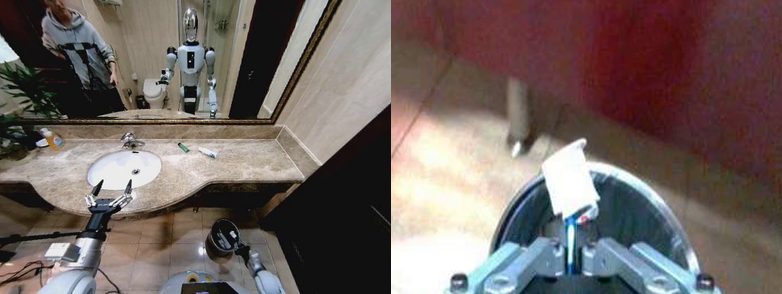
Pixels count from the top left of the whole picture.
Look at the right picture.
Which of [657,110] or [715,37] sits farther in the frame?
[657,110]

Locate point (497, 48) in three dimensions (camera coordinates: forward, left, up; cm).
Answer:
(60.0, 15.0, 12.4)

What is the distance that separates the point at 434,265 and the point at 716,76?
1.735 feet

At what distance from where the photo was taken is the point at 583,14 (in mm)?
521

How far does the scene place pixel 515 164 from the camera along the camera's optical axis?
0.783 m

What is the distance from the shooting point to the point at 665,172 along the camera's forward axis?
32.50 inches

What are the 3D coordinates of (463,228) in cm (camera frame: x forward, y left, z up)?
(69.6, 23.8, -11.7)

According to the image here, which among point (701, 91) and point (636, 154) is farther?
point (636, 154)

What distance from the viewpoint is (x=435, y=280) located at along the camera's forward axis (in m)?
0.644

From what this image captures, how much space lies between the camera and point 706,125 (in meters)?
0.568

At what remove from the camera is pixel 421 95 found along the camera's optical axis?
2.723ft

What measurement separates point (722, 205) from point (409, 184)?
25.48 inches

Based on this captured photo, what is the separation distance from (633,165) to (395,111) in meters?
0.548

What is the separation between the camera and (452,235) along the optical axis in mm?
687

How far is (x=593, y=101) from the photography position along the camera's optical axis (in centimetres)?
60.7

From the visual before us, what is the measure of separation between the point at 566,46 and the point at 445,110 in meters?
0.397

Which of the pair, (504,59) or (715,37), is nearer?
(715,37)

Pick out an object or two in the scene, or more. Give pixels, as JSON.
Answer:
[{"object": "trash bin", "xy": [659, 216]}]
